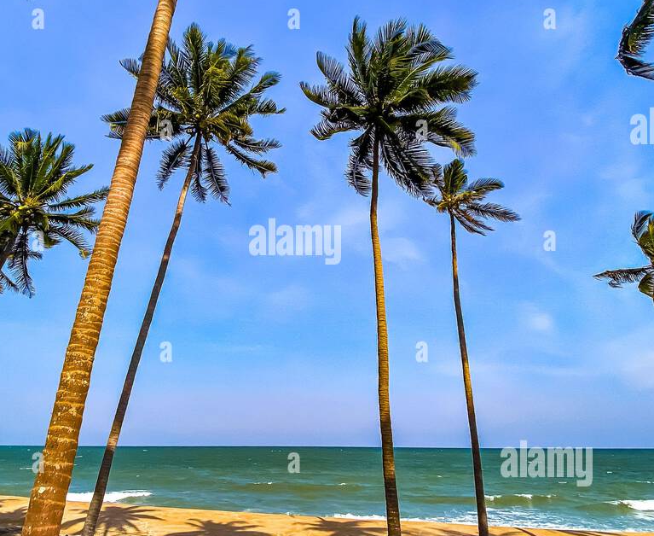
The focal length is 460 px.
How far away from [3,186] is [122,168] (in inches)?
537

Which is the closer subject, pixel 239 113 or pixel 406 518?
pixel 239 113

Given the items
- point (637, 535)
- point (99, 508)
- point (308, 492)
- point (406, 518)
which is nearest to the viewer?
point (99, 508)

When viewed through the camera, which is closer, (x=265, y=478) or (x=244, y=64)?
(x=244, y=64)

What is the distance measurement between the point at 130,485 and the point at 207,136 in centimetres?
4797

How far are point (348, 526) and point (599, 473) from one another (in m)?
64.0

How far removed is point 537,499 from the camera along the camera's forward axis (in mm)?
42224

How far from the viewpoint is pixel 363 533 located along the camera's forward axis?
2350cm

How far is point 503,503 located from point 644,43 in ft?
123

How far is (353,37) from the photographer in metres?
13.7

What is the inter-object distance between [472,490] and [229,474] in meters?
32.7

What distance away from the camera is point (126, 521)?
79.6ft

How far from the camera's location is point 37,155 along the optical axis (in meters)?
17.2

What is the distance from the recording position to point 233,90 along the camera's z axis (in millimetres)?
16995

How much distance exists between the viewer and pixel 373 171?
45.9 ft

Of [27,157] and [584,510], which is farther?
[584,510]

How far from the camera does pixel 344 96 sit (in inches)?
560

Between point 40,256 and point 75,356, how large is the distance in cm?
1799

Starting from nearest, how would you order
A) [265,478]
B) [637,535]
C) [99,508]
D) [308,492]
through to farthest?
[99,508] < [637,535] < [308,492] < [265,478]

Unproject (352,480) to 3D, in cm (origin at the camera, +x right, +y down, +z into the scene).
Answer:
(291, 2760, 5841)

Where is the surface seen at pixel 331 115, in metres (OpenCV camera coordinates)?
(0.03, -4.70, 14.35)

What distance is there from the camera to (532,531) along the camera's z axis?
26.5 m

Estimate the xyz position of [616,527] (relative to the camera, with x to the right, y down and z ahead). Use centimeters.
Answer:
(1883, 1720, 3105)
